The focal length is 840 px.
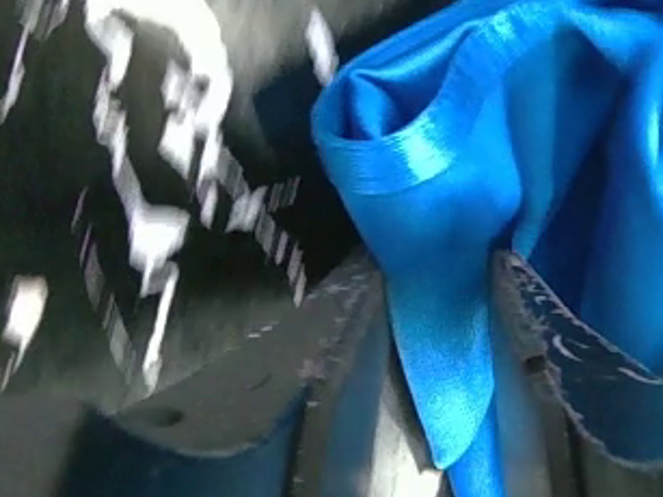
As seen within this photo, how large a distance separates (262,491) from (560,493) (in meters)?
0.02

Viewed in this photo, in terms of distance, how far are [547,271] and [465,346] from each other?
0.02 m

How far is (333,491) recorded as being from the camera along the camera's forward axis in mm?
102

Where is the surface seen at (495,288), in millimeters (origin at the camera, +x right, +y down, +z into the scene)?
(26, 6, 132)

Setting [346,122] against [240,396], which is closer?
[240,396]

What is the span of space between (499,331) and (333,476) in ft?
0.12

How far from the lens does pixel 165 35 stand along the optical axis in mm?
124

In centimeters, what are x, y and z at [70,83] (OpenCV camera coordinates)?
(-3.6, -2.3, 12.1)

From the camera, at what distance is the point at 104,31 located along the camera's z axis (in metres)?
0.12

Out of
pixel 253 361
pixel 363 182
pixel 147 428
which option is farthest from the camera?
pixel 363 182

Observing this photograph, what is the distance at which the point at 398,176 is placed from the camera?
12.4 centimetres

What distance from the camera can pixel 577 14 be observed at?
0.423 feet

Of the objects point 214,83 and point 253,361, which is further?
point 214,83

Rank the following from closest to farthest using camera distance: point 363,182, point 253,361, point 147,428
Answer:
point 147,428
point 253,361
point 363,182

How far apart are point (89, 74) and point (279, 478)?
0.244ft

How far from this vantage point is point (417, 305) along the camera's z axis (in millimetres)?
146

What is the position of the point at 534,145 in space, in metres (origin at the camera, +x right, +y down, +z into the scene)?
(0.034, -0.017, 0.136)

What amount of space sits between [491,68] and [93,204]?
0.06 meters

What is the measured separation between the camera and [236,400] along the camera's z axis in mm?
83

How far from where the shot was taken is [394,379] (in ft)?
0.54

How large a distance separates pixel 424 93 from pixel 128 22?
44 millimetres

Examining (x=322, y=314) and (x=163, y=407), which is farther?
(x=322, y=314)

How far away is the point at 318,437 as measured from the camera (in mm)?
88
